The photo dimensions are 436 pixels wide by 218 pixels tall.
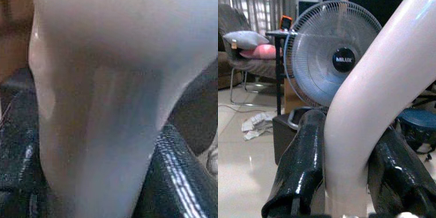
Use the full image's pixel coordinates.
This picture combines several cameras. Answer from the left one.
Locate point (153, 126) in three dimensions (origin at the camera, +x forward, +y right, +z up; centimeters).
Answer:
(5.7, 0.7, -0.3)

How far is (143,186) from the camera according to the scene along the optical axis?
0.068 metres

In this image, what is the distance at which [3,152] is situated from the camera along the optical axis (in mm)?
63

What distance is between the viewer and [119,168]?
0.193 feet

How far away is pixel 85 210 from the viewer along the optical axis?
6.5 cm

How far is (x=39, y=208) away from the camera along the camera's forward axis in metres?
0.062

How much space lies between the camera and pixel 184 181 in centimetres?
6.5

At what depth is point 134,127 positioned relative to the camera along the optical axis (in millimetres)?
55

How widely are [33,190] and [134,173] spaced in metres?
0.017

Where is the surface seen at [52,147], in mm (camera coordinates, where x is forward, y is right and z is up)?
(59, -9, -6)

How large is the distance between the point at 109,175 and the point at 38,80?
19mm

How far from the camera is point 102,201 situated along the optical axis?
0.207ft

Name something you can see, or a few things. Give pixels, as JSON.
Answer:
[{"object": "broom handle", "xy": [134, 28]}]
